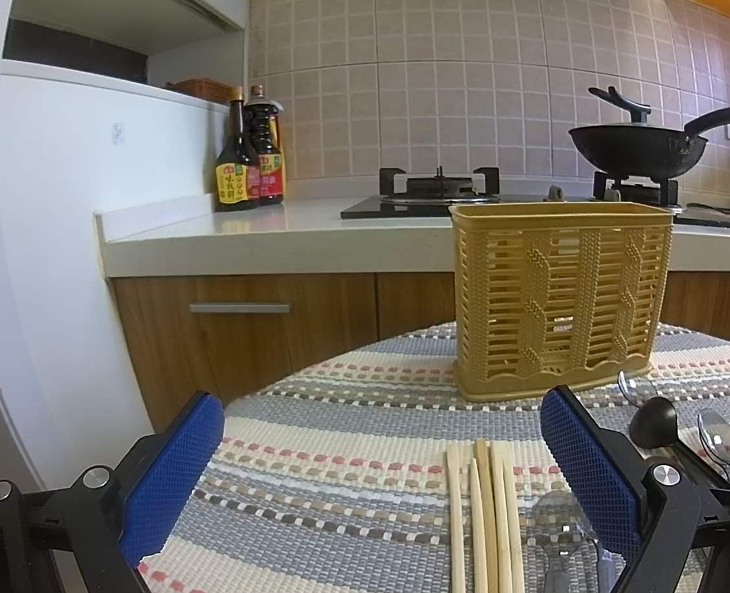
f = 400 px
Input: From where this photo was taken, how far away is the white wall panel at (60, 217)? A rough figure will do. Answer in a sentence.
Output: I'd estimate 40 centimetres.
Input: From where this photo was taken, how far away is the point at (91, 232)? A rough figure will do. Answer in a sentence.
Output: I'd estimate 46 centimetres.
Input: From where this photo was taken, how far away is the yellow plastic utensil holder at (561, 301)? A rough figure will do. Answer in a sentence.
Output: I'd estimate 26 centimetres.
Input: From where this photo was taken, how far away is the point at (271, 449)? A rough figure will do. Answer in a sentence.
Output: I'd estimate 26 centimetres.
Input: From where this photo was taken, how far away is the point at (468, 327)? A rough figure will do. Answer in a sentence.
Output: I'd estimate 28 centimetres.
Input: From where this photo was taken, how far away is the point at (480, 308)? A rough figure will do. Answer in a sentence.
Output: I'd estimate 27 centimetres.
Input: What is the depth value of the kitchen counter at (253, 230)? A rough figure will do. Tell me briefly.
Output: Maybe 47 centimetres.
